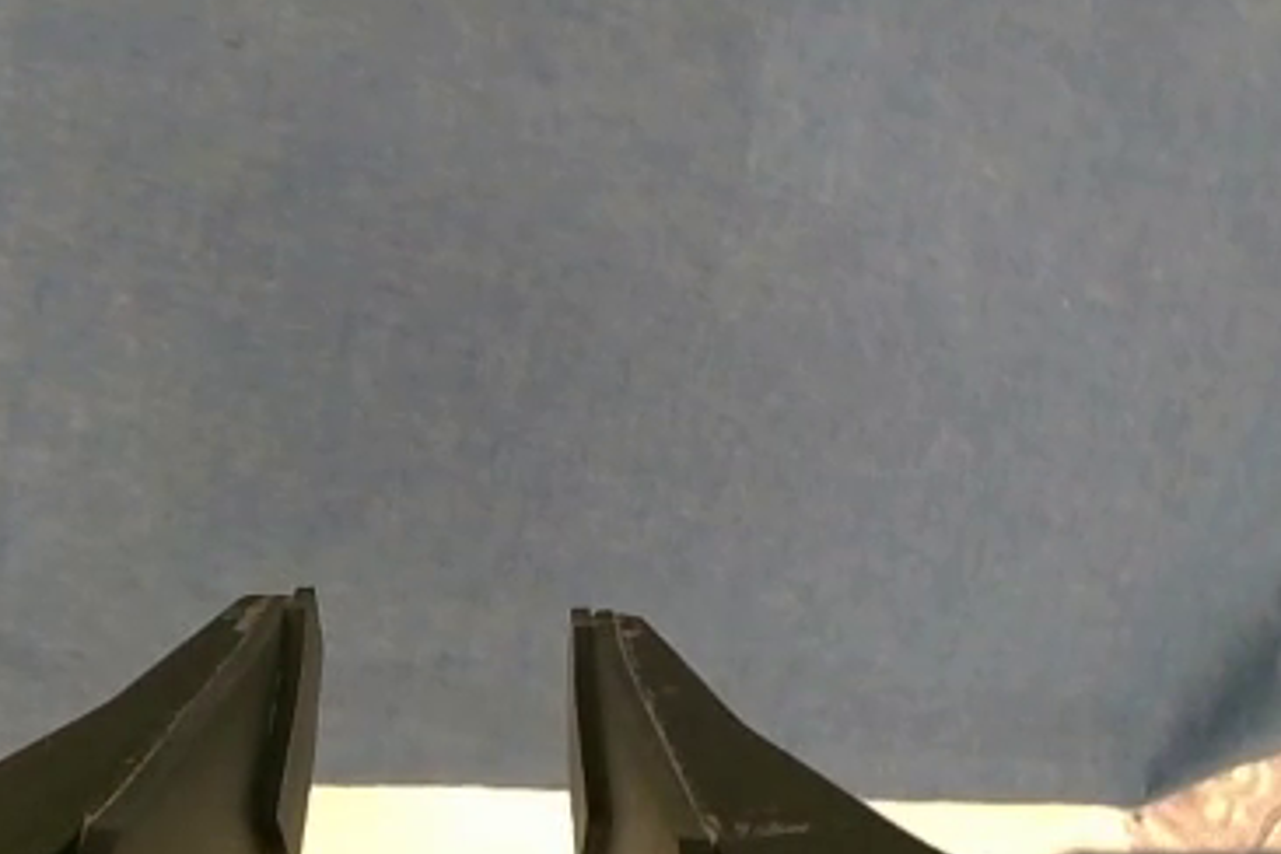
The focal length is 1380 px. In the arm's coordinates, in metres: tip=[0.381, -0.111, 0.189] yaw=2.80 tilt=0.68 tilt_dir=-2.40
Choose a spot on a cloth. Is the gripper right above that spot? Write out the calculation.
Cloth: at (782, 145)
Going straight down, the gripper lands at: (194, 343)
Error right in the image ≈ 0.143 m
Error up in the image ≈ 0.040 m
Image right, in the arm's axes = (cos(yaw), sin(yaw)) = (cos(2.80), sin(2.80)) = (-0.942, 0.335)
Image up, in the arm's axes = (-sin(yaw), cos(yaw)) = (-0.335, -0.942)
Move = error right * image right + error up * image up = 0.143 * (-0.942, 0.335) + 0.040 * (-0.335, -0.942) = (-0.148, 0.010) m
Goal = tip + move = (0.381, -0.111) + (-0.148, 0.010) = (0.233, -0.101) m
Distance to move = sqrt((-0.148)^2 + 0.010^2) = 0.148 m
Lined up (within 0.02 m)? 0.148 >= 0.02, so no
